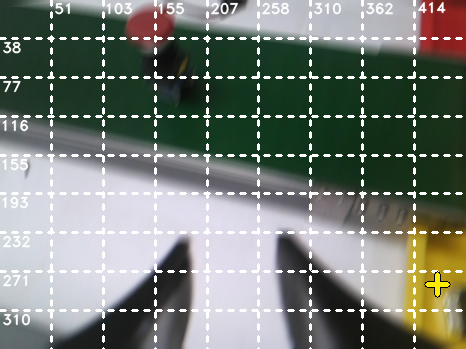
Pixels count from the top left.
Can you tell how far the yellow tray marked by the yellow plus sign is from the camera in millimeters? Its depth is about 301 mm.
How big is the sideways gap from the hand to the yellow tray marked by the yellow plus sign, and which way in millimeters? Something like 168 mm right.
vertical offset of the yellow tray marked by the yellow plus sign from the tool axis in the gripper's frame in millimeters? Jog 127 mm down.
